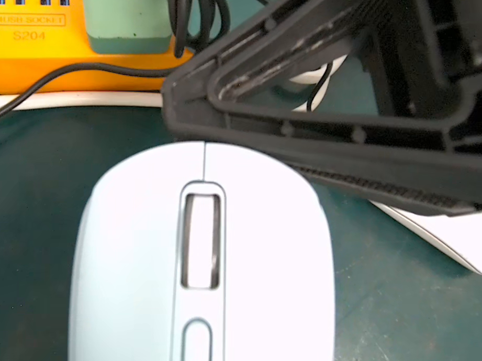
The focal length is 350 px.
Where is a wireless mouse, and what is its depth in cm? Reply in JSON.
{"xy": [202, 311], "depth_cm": 7.0}
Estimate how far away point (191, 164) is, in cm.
7.9
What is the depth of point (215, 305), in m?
0.070
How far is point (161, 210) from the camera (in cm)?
7.7
